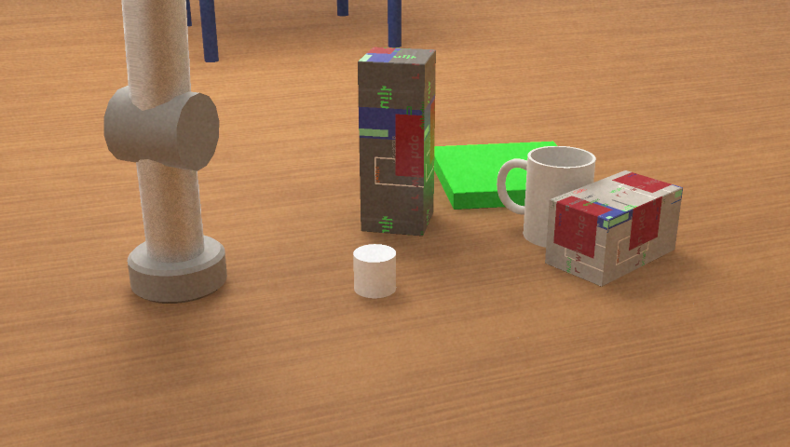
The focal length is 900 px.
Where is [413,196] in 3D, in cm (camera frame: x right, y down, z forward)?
(2.0, -2.9, 97.6)

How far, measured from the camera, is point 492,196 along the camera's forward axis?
1061mm

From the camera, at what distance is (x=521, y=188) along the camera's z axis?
1065mm

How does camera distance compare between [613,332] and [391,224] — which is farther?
[391,224]

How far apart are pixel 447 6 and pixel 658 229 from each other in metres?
1.523

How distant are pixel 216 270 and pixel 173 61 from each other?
20.2cm

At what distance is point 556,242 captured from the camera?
0.908 metres

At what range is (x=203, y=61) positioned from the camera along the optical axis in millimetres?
1762

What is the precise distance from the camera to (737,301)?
0.852m

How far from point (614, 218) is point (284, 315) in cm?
32.3

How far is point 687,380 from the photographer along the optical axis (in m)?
0.729

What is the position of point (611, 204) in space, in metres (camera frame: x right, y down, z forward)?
(0.212, -0.019, 0.886)

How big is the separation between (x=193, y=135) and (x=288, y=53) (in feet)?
3.459

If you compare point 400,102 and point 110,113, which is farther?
point 400,102

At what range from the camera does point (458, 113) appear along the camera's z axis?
143.1 cm

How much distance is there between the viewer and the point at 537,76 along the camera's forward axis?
164.4cm

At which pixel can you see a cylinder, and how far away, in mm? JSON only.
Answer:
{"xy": [374, 271], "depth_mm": 849}

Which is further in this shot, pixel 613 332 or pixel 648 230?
pixel 648 230
